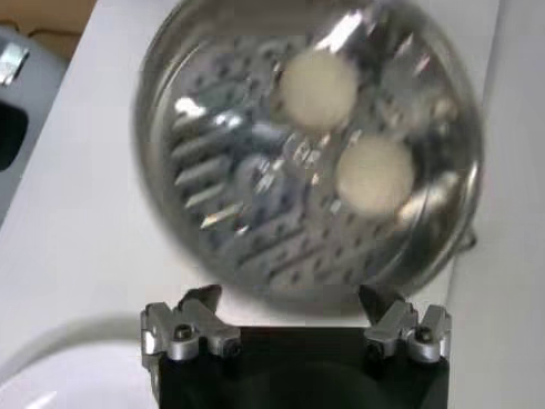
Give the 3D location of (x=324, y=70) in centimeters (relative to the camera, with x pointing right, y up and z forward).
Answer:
(4.9, 12.6, 34.8)

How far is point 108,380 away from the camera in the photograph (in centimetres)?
41.9

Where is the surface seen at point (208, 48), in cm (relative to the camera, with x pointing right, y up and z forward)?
(-6.1, 14.7, 34.9)

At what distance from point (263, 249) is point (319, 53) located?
194 millimetres

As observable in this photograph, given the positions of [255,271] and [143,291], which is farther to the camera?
[143,291]

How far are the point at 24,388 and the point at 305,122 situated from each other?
1.352 feet

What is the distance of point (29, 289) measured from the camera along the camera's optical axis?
1.388 feet

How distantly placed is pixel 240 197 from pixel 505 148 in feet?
1.563

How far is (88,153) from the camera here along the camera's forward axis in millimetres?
458

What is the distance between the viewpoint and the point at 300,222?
35.3cm

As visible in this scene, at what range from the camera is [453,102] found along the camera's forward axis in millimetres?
329

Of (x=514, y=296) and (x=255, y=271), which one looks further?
(x=514, y=296)

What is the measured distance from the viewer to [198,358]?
14.6 cm

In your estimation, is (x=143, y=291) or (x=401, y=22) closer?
(x=401, y=22)

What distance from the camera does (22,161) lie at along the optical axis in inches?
36.04

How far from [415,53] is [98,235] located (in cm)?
40.4

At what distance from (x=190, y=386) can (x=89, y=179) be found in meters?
0.390

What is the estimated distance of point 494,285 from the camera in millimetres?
547

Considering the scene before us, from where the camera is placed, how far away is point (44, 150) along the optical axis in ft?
1.470

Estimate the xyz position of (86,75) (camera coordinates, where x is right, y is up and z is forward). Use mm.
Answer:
(-239, 166, 472)

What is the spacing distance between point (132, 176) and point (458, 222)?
1.224 ft

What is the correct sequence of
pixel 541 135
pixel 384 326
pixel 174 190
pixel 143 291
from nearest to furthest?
pixel 384 326 → pixel 174 190 → pixel 143 291 → pixel 541 135

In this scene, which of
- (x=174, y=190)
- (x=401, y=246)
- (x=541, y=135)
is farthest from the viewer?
(x=541, y=135)
